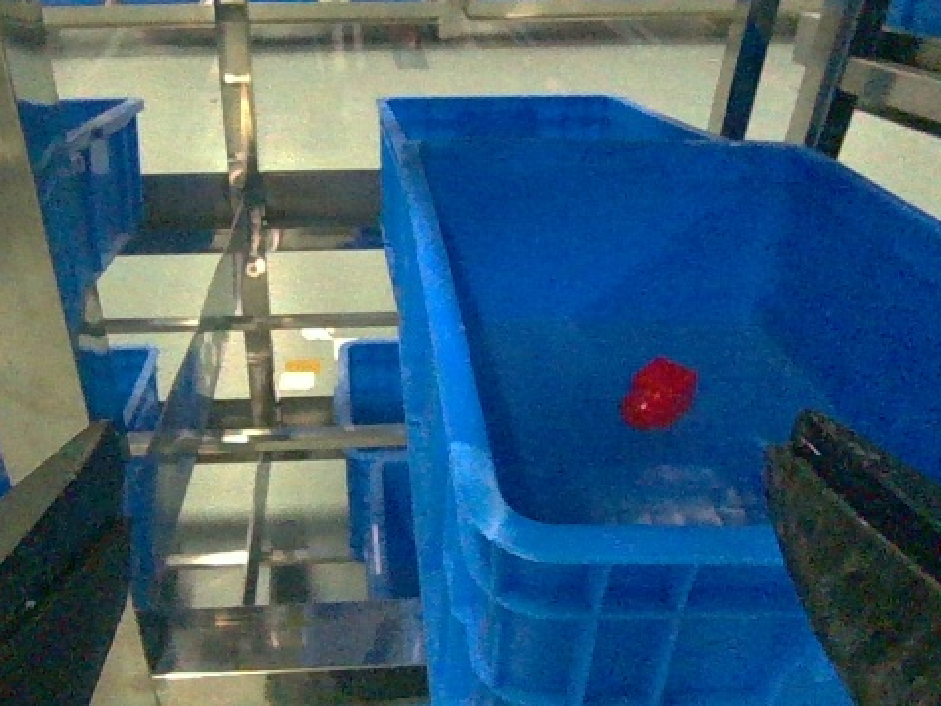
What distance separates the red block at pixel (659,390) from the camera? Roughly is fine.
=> 56 centimeters
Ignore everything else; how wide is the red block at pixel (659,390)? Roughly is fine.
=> 5 centimeters
